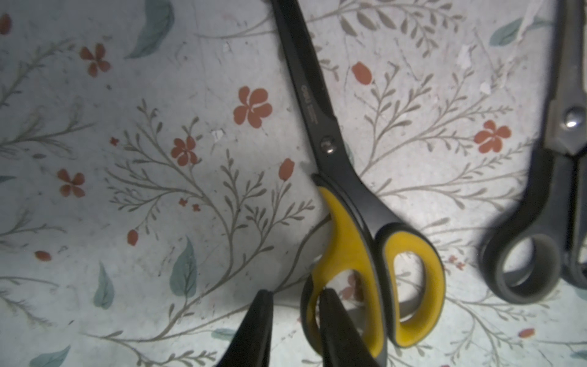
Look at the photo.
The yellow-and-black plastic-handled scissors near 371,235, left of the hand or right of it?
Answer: Looks like right.
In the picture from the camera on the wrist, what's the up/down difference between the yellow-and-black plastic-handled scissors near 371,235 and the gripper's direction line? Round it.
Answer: You need 0.03 metres up.
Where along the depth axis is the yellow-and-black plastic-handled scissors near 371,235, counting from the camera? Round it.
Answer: Looks like 0.09 metres.
